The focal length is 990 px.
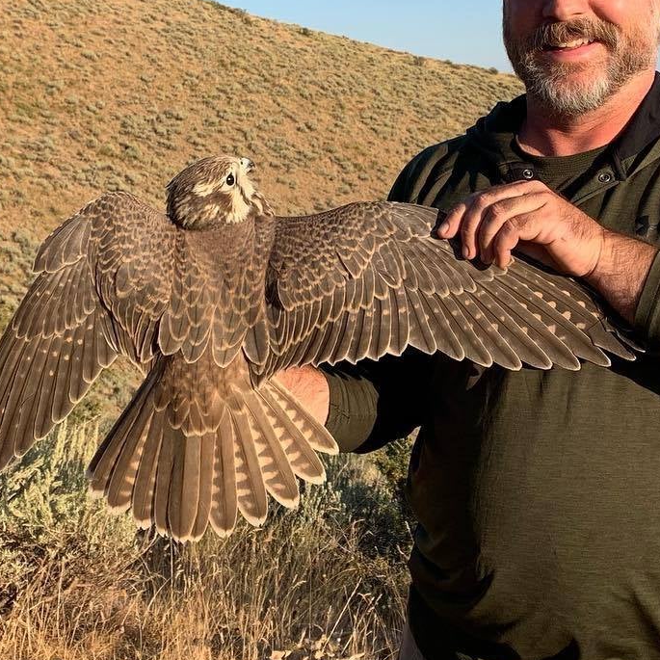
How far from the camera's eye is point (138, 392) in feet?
10.5

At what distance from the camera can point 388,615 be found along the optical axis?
220 inches

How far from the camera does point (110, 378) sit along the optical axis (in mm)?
14531

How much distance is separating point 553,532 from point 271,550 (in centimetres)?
424

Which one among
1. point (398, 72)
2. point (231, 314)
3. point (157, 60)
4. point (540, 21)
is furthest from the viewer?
point (398, 72)

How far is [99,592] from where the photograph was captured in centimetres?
541

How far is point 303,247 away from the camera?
120 inches

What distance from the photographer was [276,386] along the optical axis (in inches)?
116

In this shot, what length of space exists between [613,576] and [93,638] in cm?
356

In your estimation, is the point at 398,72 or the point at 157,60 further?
the point at 398,72

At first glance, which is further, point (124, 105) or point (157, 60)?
point (157, 60)

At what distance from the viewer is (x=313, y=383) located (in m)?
2.90

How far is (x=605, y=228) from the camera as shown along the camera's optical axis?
203cm

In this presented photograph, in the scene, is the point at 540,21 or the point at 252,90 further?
the point at 252,90

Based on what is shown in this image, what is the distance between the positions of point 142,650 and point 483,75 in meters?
45.5

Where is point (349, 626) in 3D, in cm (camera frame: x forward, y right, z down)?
(543, 12, 158)

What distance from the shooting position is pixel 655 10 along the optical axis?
250 cm

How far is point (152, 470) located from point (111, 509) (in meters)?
0.15

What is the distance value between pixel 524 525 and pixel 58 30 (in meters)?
36.5

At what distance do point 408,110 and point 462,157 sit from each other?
35777 millimetres

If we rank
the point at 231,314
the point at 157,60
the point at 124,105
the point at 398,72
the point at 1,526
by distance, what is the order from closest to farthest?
the point at 231,314 → the point at 1,526 → the point at 124,105 → the point at 157,60 → the point at 398,72

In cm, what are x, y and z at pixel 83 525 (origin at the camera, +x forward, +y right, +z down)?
(574, -135, 107)

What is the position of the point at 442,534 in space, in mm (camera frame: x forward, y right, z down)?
(2327, 266, 474)
